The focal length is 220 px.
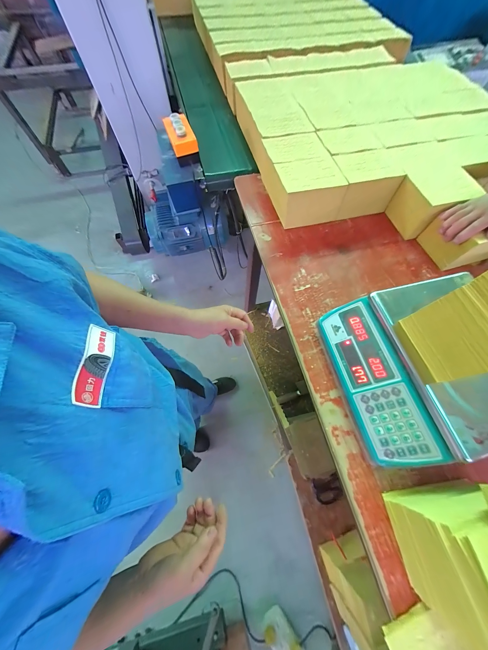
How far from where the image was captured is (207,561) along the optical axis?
31.0 centimetres

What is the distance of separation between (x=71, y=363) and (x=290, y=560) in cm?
133.4

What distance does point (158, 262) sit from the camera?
1564mm

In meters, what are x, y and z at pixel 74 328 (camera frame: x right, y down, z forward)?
(-0.154, 0.003, 0.200)

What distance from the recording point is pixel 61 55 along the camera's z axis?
1401 millimetres

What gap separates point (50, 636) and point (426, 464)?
0.47 meters

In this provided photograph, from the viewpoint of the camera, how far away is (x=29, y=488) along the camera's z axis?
0.14m

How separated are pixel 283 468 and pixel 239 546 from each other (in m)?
0.38

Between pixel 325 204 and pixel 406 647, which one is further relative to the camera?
pixel 325 204

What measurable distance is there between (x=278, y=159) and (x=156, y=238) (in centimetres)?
88.7

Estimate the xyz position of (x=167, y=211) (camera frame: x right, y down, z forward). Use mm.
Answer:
(-431, -641, 1241)

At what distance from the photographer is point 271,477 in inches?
44.41

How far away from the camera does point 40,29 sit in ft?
4.63

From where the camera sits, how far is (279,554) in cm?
99.4

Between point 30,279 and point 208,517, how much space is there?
40.3 centimetres

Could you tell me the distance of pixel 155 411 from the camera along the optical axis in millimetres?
260

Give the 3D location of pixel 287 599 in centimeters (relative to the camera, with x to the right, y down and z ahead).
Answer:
(18.4, 117.5, 94.4)

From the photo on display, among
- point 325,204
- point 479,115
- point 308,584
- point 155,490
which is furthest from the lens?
point 308,584

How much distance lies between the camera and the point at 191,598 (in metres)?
0.95

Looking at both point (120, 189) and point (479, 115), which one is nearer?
point (479, 115)

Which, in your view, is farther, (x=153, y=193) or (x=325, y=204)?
(x=153, y=193)

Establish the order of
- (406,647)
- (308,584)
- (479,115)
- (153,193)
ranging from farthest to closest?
(153,193), (308,584), (479,115), (406,647)

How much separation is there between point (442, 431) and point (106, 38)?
1379 mm
